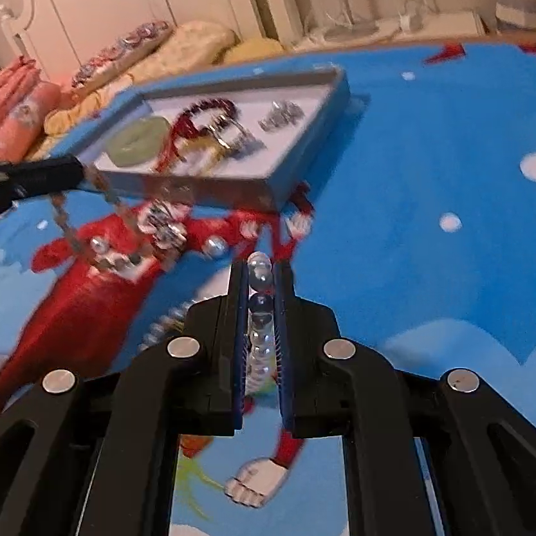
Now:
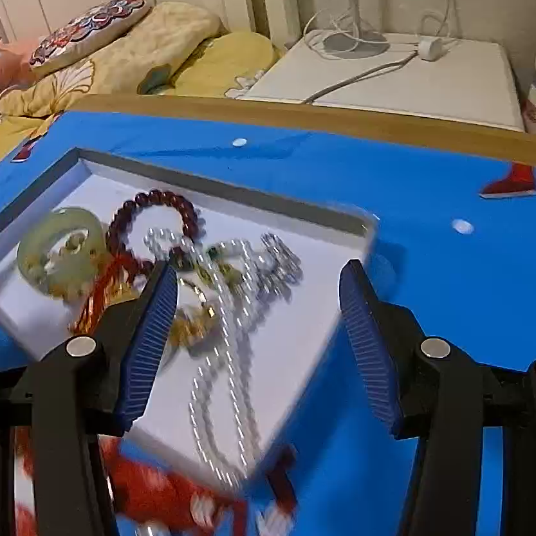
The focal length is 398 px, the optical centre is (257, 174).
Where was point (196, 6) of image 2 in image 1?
[212, 22]
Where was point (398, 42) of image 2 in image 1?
[385, 24]
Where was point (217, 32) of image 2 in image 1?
[233, 42]
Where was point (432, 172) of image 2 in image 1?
[388, 58]
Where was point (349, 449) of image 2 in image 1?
[343, 176]
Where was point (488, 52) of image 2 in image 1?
[463, 18]
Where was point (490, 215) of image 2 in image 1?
[429, 70]
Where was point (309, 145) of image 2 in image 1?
[304, 62]
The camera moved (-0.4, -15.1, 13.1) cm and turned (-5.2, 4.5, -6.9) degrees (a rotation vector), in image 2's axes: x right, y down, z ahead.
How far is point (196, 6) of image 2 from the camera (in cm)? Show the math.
Match in image 1: (212, 22)
Lens distortion: too large to triangulate
Estimated depth ≈ 107.7 cm
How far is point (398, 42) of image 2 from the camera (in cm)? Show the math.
Match in image 1: (385, 24)
Lens distortion: too large to triangulate
Estimated depth ≈ 85.3 cm
